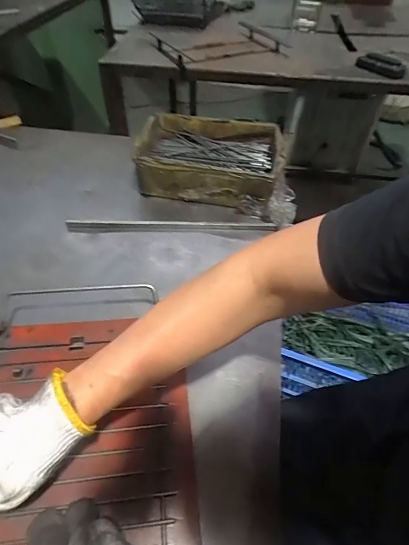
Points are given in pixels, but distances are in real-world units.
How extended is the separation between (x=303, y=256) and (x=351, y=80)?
67.1 cm

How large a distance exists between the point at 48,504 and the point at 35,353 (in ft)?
0.510

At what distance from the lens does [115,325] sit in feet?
1.403

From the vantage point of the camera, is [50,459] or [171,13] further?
[171,13]

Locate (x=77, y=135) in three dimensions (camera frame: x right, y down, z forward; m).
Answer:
(-0.277, -0.299, 0.762)

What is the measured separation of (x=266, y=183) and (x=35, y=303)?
0.384m

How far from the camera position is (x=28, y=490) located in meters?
0.270

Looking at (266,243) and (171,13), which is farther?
(171,13)

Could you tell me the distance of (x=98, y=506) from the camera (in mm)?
308

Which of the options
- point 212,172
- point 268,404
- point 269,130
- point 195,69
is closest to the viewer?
point 268,404

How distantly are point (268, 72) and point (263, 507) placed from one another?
2.646 ft

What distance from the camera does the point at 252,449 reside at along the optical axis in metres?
0.357

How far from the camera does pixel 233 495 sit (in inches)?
12.81

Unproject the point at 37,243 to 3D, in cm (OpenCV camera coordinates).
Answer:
(-26.1, -4.6, 54.6)

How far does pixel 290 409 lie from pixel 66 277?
388 millimetres

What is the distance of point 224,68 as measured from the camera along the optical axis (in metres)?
0.798

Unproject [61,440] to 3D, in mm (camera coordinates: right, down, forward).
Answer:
(-115, 135, 281)

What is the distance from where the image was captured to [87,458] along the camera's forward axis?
33.2 centimetres

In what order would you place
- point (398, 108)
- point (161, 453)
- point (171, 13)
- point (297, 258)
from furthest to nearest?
1. point (398, 108)
2. point (171, 13)
3. point (161, 453)
4. point (297, 258)

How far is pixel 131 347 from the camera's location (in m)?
0.297

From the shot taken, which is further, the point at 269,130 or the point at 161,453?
the point at 269,130

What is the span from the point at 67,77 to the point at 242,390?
193.6cm

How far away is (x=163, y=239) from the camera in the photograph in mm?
547
